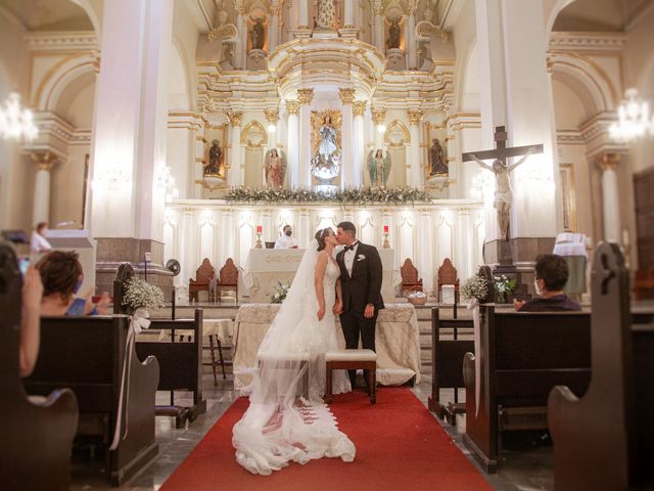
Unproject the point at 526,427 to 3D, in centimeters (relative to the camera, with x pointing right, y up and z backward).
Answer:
(133, -121, -344)

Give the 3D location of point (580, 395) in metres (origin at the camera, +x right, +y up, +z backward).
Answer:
(1.66, -0.98, -3.38)

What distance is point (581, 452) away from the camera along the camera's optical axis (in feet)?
7.36

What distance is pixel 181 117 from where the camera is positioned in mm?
16594

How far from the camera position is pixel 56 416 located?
7.20ft

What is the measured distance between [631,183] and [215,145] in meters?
16.9

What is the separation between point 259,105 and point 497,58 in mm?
9506

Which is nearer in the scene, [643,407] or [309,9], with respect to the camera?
[643,407]

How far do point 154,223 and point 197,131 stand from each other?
7474 mm

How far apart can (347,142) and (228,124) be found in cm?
433

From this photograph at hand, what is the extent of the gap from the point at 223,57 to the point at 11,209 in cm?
1789

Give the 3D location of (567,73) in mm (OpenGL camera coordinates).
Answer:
(1989, 1423, -4266)

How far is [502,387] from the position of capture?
11.1 feet

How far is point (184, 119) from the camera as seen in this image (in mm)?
16609

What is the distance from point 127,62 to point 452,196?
34.9 feet

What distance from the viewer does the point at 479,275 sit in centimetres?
457

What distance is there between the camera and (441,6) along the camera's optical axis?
59.0 feet

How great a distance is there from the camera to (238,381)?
617 centimetres

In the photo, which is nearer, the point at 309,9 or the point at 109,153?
the point at 109,153

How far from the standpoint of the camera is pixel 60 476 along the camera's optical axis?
2250mm

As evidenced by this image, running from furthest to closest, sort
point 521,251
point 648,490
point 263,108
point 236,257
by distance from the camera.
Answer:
1. point 263,108
2. point 236,257
3. point 521,251
4. point 648,490

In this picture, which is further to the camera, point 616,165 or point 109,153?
point 109,153

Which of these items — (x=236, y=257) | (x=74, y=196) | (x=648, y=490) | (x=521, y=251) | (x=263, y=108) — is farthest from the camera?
(x=263, y=108)
